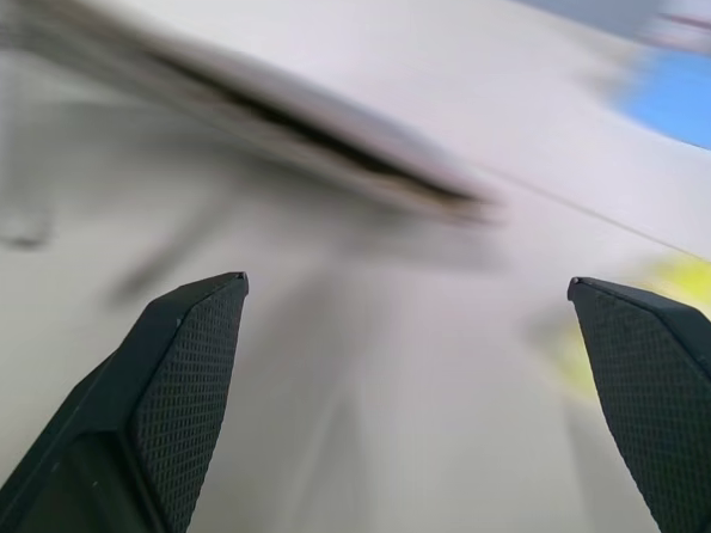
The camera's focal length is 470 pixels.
Prompt: Quick one: depth of pixel x=343, y=430? Answer in cm.
Response: 14.6 cm.

Prompt: What's the distance from my viewpoint to pixel x=655, y=375? Answer in cm.
Response: 7.3 cm.

Prompt: Let me check the distance from pixel x=630, y=437 to pixel x=655, y=375. Answer in cm.
Response: 1.4 cm.

Prompt: What depth does the camera see pixel x=332, y=441 at? Answer in cm.
Response: 14.3 cm.

Prompt: How far does pixel x=332, y=441 sit from pixel x=356, y=447? Answer in cm.
Response: 0.8 cm.

Prompt: Could you work out the distance between pixel x=627, y=323 and pixel x=330, y=479? Answer in cm.
Response: 9.2 cm.

